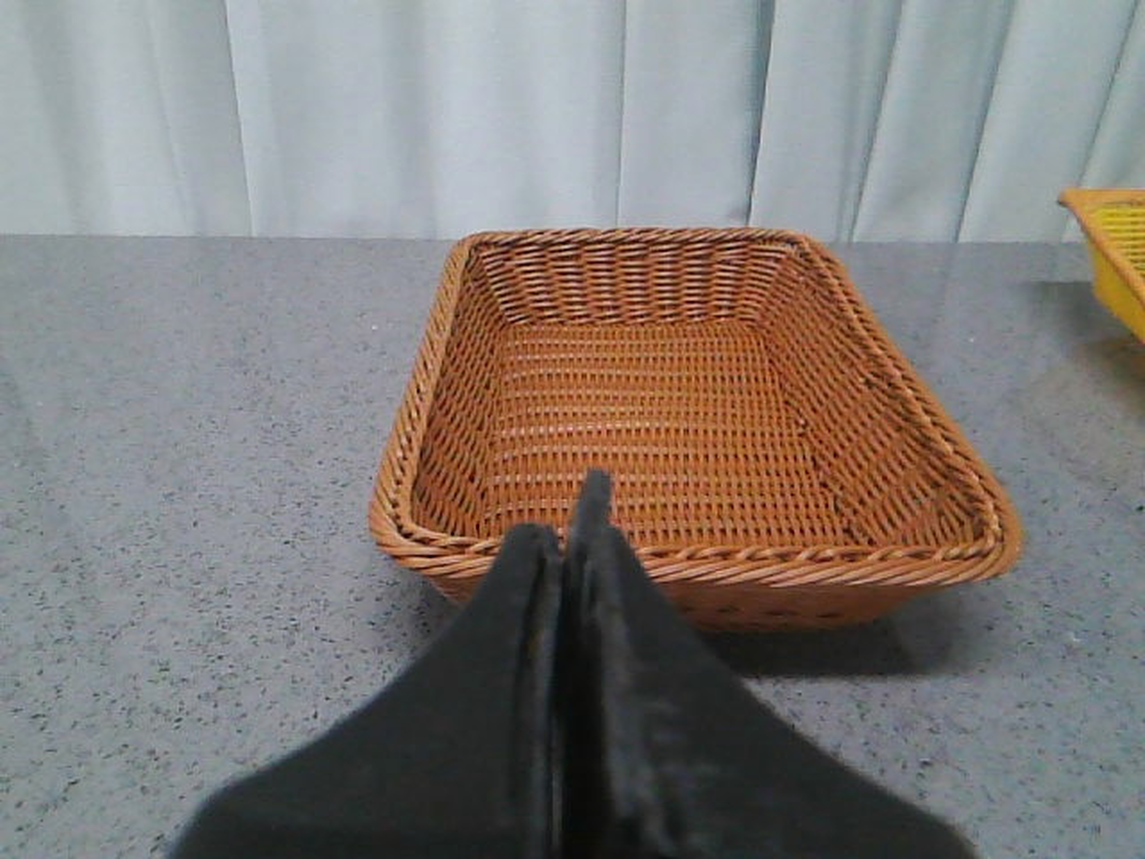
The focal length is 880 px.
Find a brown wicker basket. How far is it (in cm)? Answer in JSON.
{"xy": [698, 564], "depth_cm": 30.3}
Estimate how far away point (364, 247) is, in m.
0.749
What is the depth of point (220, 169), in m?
0.730
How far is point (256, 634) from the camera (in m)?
0.363
